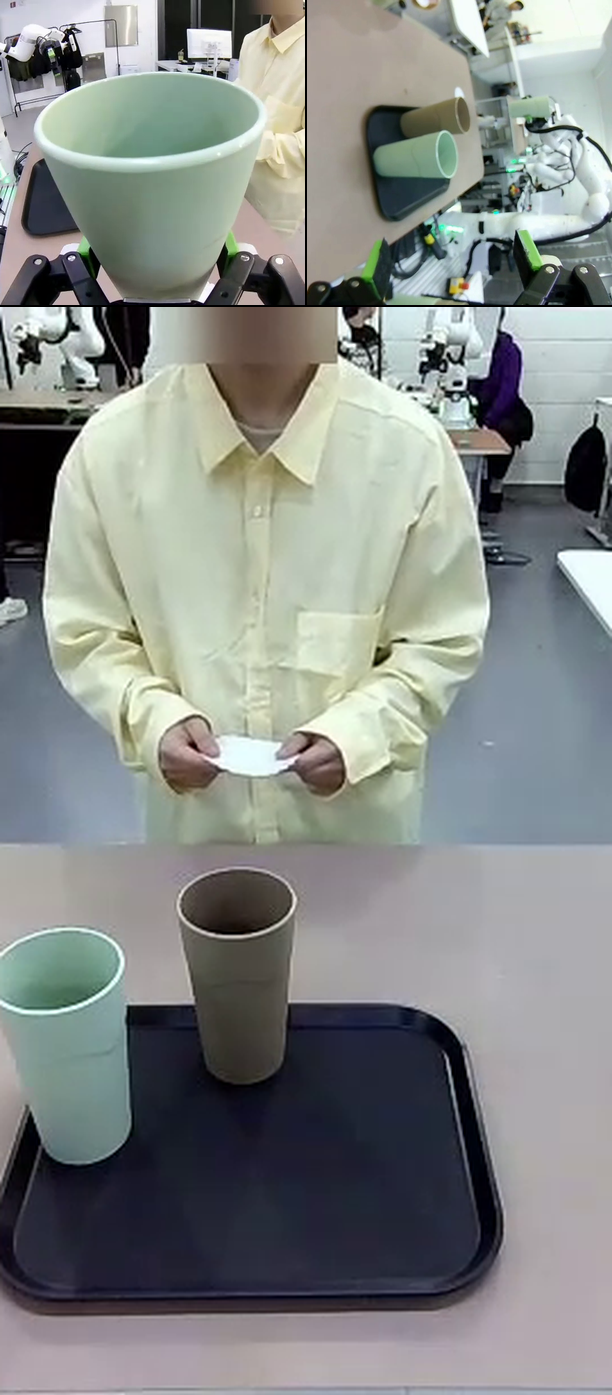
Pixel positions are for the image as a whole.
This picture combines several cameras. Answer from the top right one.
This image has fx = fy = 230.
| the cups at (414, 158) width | 7.5 centimetres |
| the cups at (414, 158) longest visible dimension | 17.4 centimetres |
